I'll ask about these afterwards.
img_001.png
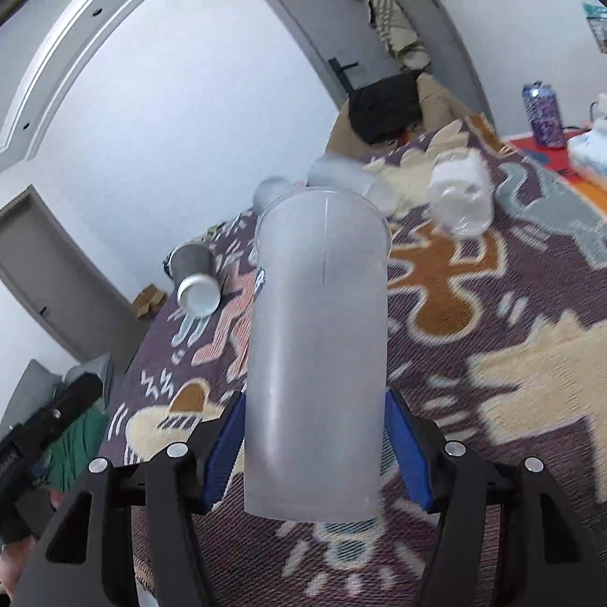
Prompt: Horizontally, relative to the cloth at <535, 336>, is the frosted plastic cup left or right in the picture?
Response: left

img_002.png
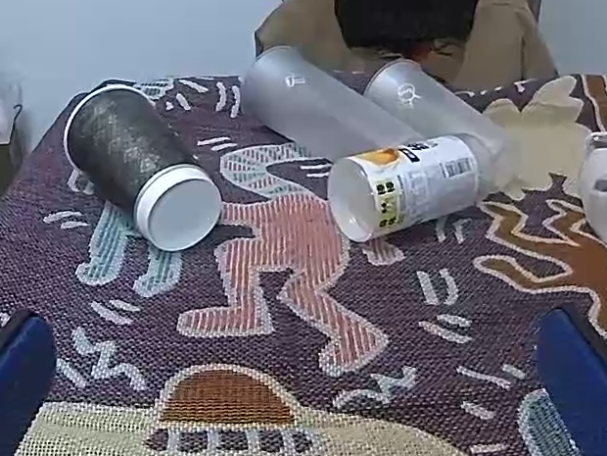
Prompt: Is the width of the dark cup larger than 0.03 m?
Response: yes

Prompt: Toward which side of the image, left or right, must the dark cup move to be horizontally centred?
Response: right

